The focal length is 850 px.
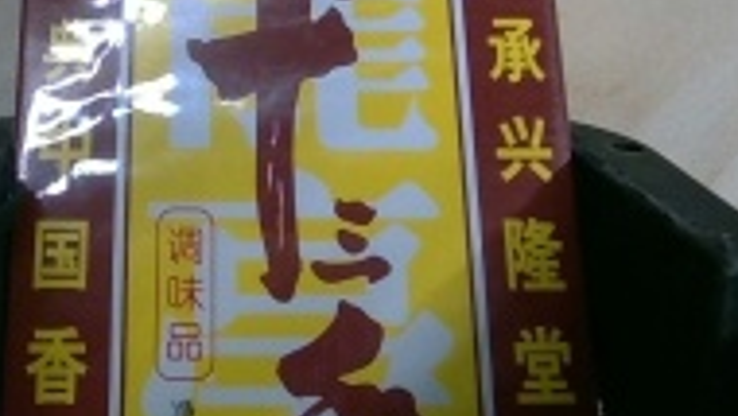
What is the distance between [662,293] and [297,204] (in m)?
0.03

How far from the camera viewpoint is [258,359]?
7.6cm

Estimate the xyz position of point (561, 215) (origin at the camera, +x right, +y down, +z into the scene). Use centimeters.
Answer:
(1.7, 0.0, 8.3)

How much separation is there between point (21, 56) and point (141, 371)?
0.104 feet

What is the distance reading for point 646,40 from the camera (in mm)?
124

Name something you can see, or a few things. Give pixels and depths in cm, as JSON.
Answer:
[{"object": "box", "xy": [301, 48], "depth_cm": 8.1}]

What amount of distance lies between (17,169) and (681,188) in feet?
0.20

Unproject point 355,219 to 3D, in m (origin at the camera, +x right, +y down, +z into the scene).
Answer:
(-0.002, 0.001, 0.079)

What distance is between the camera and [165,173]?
7.6cm

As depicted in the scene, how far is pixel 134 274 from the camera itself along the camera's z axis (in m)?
0.07

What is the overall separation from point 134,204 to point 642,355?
4.7 centimetres

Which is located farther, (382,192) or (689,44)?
(689,44)

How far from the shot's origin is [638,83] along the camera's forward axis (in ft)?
0.40

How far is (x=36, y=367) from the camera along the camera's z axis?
72 millimetres

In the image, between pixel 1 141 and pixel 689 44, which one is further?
pixel 689 44

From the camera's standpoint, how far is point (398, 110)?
82 millimetres

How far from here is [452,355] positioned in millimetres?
79
